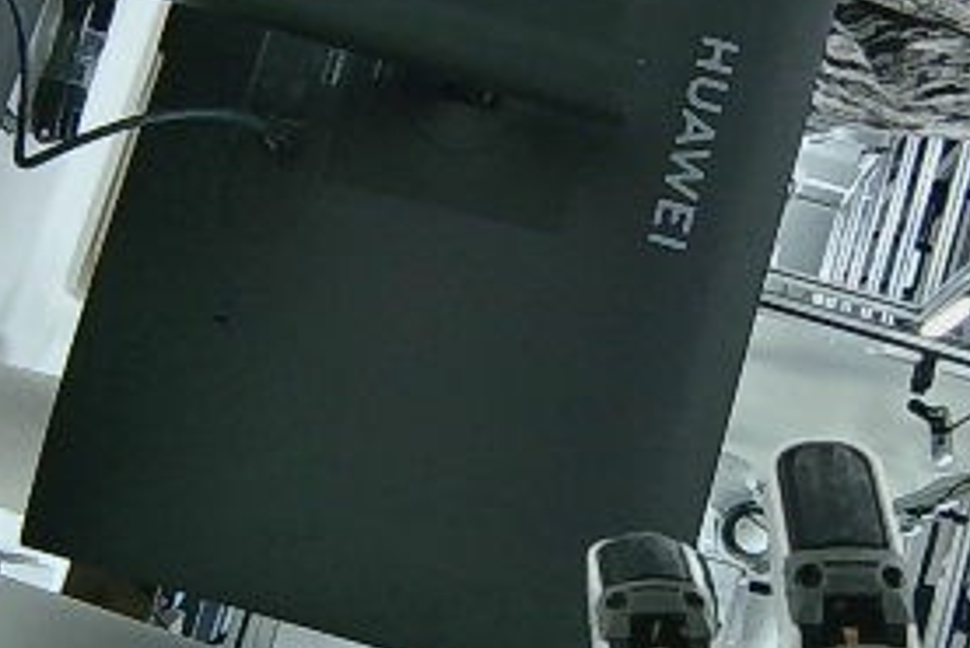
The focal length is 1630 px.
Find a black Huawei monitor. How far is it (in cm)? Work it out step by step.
Pixel: (407, 355)
Opposite edges: (166, 37), (778, 203)
Size in the image = √((778 - 166)² + (203 - 37)²) = 634 px
Actual size ≈ 31.6 cm
Depth = focal length · actual size / size in the image = 1630 · 31.6 / 634 = 81.2 cm
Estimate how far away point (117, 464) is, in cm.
77.0
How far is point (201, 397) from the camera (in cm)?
76.9
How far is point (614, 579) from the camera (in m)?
0.267
